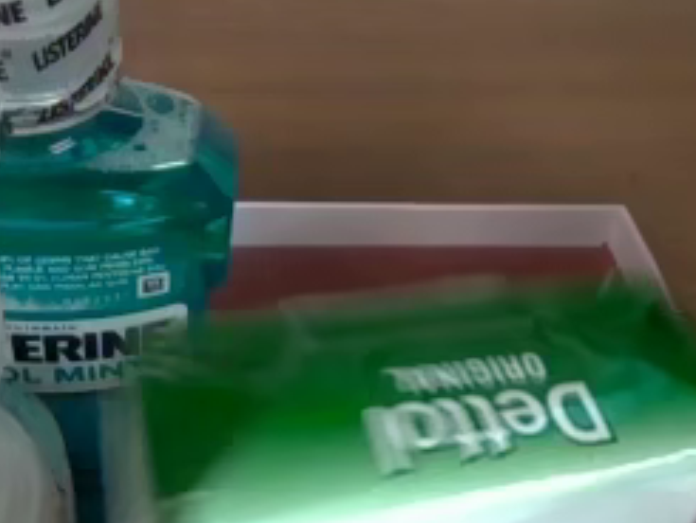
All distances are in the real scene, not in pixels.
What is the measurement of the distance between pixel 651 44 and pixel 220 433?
0.47 m

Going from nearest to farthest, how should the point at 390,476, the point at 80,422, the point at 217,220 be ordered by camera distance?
the point at 390,476
the point at 217,220
the point at 80,422

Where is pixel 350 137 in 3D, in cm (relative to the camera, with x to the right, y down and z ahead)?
(0.2, -5.2, 39.4)

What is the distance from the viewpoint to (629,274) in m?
0.24

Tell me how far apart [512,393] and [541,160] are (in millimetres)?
340

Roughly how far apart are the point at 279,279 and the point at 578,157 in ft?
0.71

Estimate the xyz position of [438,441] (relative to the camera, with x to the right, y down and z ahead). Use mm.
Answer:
(7, 14, 73)

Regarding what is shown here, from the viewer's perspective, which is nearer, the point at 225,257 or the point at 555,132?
the point at 225,257

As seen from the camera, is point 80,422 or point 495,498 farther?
point 80,422

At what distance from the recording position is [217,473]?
0.229 ft

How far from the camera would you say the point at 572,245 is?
25.2 centimetres

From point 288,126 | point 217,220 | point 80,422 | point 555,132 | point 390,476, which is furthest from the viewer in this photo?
point 555,132

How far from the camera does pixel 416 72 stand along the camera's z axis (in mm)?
435

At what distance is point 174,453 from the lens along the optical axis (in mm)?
71

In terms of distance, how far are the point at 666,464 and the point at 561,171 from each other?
33.7 cm

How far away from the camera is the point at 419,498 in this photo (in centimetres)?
7.1

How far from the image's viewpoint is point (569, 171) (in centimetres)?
40.3

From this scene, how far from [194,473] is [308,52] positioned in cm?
38.0

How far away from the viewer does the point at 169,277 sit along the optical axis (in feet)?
0.59

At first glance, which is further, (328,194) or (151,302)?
(328,194)

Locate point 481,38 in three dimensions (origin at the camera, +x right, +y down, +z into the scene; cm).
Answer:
(6.8, -11.3, 46.5)

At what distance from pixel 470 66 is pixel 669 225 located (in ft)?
0.41

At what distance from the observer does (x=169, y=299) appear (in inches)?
7.27
